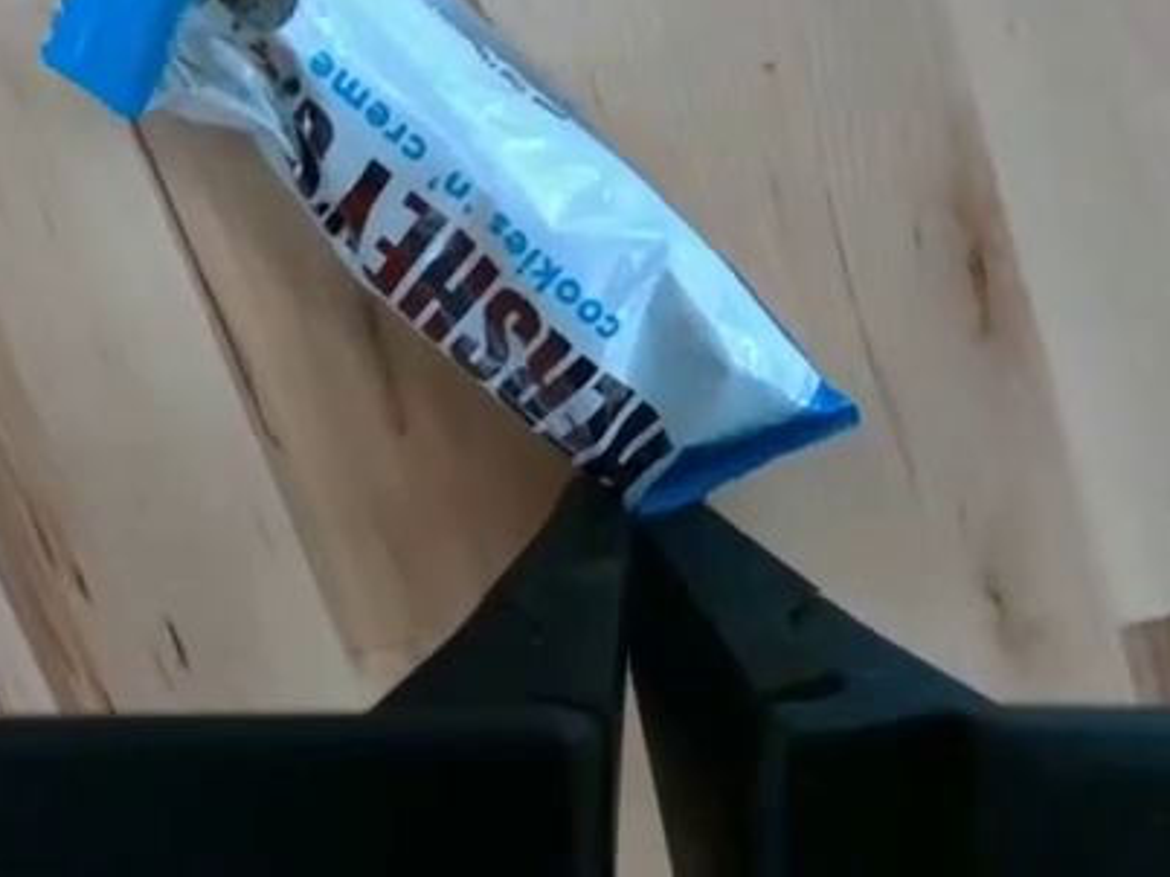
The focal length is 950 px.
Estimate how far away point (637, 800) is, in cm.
9.6
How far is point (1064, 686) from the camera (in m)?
0.08
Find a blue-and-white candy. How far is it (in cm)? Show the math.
Location: (465, 239)
Edge pixels: (372, 291), (533, 81)
Span in the image = sqrt((533 - 372)**2 + (291 - 81)**2) = 265 px
Actual span ~ 2.2 cm
Depth = focal length * actual span / span in the image = 950 * 2.2 / 265 = 7.9 cm
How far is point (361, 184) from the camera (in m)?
0.08
